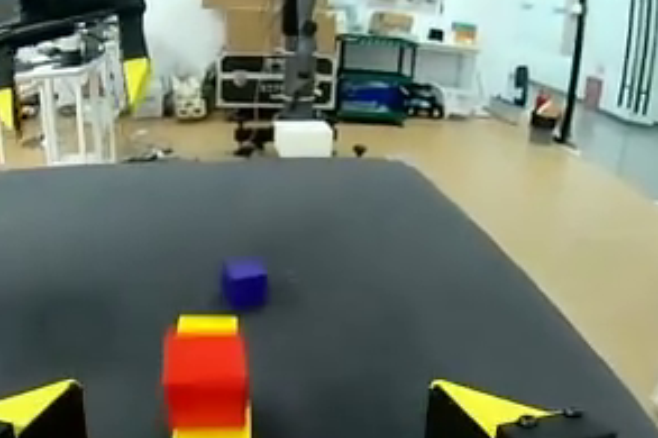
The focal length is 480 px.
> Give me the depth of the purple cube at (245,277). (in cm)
38.5 cm
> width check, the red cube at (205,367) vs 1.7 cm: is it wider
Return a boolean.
true
